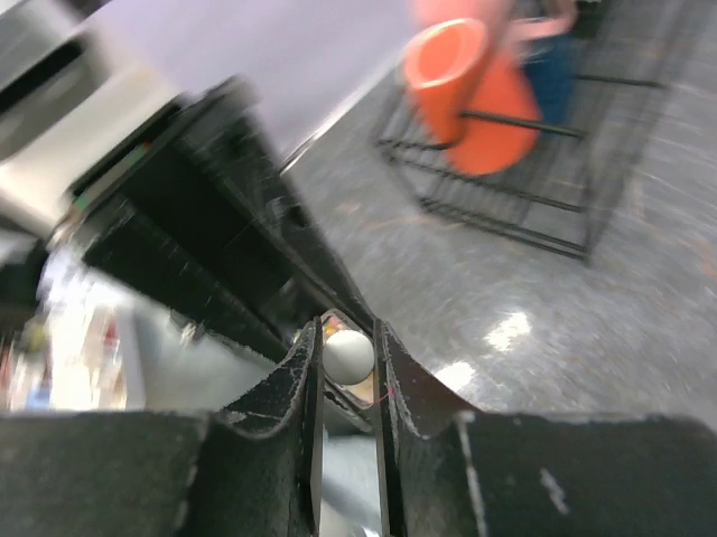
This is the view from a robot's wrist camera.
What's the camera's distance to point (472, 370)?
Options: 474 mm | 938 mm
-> 474 mm
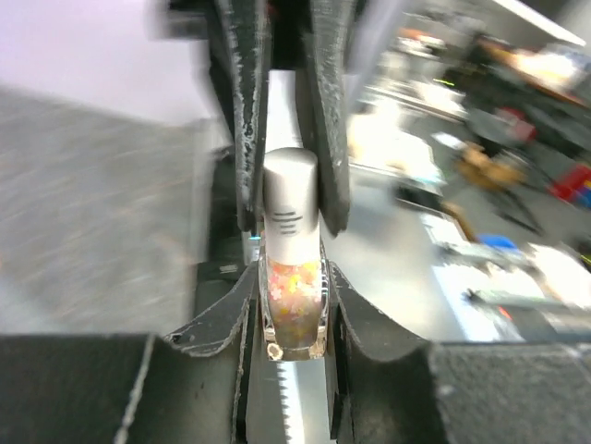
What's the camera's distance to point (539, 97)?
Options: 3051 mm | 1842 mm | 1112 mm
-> 3051 mm
